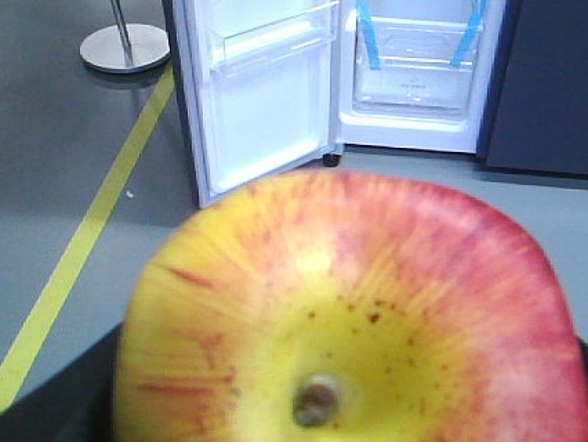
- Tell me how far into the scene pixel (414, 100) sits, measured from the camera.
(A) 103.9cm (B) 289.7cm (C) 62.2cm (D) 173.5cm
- D
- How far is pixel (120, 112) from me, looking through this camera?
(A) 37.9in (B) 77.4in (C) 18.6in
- B
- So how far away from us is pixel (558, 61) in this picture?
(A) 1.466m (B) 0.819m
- A
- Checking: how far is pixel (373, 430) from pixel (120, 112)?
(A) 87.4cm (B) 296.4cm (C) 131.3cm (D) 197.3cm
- D
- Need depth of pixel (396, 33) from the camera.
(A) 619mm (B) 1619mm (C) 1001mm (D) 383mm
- B
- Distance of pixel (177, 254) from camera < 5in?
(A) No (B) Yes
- B
